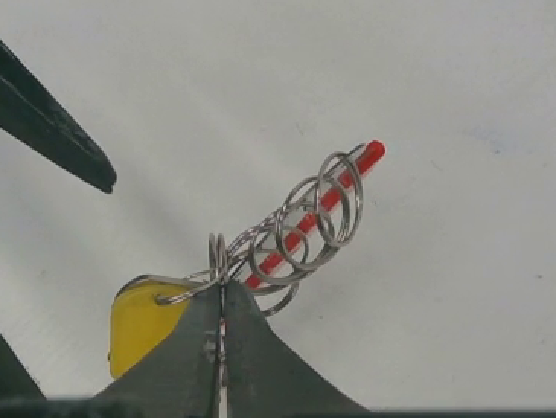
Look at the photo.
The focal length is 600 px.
Q: What's the camera's distance to the surface at (479, 23)?
(A) 82.6 centimeters
(B) 39.4 centimeters
(C) 9.0 centimeters
(D) 18.8 centimeters
A: B
Q: How much distance separates the camera from the surface at (509, 73)?
(A) 68.0 centimeters
(B) 21.4 centimeters
(C) 38.1 centimeters
A: C
Q: Tell me which of the surface at (204, 359) and the surface at (466, 150) sits nearer to the lens.
(A) the surface at (466, 150)
(B) the surface at (204, 359)
A: B
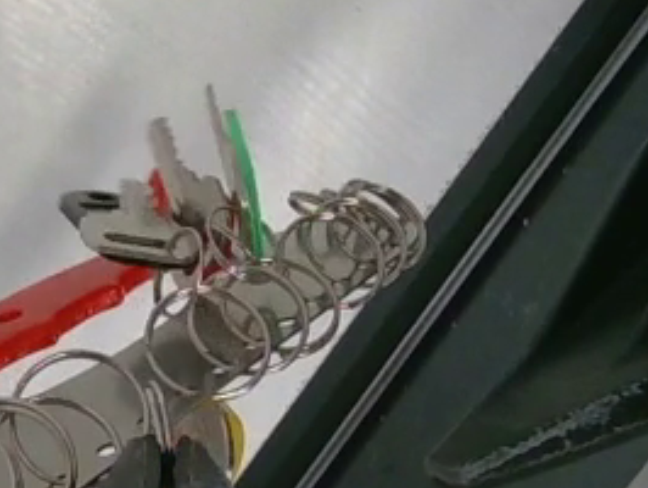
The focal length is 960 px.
Q: What's the camera's distance to the surface at (327, 164)?
(A) 22.4 centimeters
(B) 35.2 centimeters
(C) 14.3 centimeters
(D) 55.4 centimeters
A: B
Q: How much distance separates the camera from the surface at (144, 154)?
(A) 32.3 centimeters
(B) 21.5 centimeters
A: A
Q: Tell me which of the surface at (498, 106) and the surface at (137, 93) sits nearer to the lens.
(A) the surface at (498, 106)
(B) the surface at (137, 93)
A: B
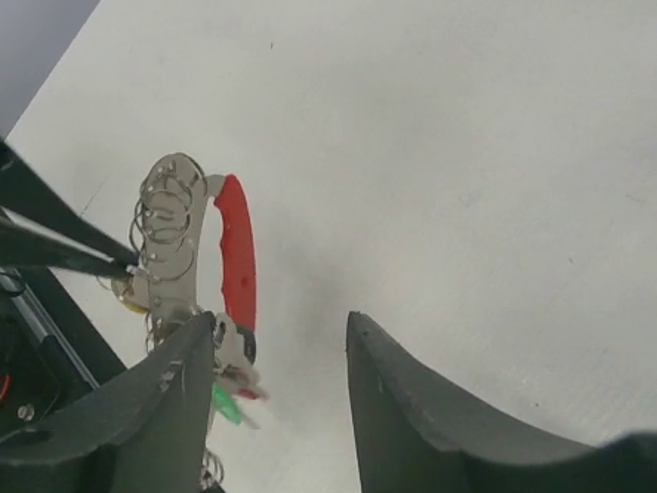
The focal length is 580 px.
Q: What's the camera's distance to the surface at (125, 489)?
(A) 44.0 centimeters
(B) 23.7 centimeters
(C) 12.7 centimeters
(D) 6.8 centimeters
A: D
Q: How much distance separates the camera from the surface at (585, 304)?
(A) 29.1 centimeters
(B) 13.7 centimeters
A: A
Q: Tell me which of the surface at (5, 131) and the surface at (582, 378) sits nearer to the lens.
(A) the surface at (582, 378)
(B) the surface at (5, 131)
A: A
